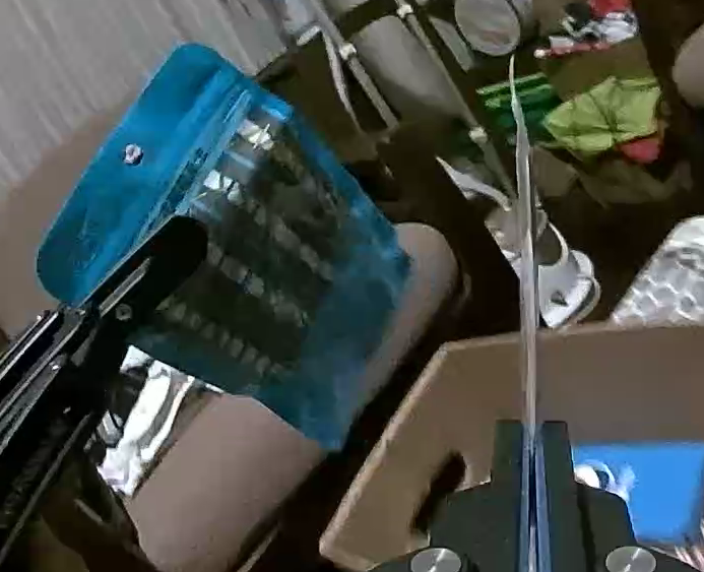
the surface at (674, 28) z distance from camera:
107.0 cm.
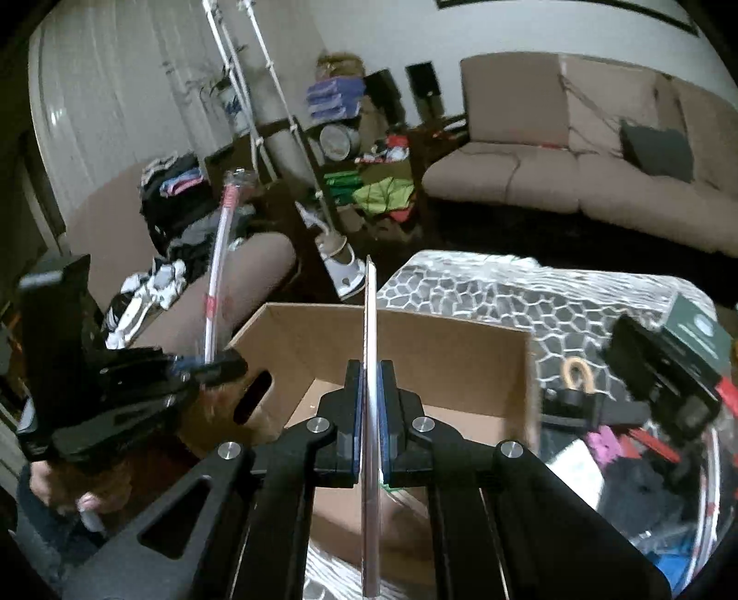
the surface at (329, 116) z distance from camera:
150.0 cm.
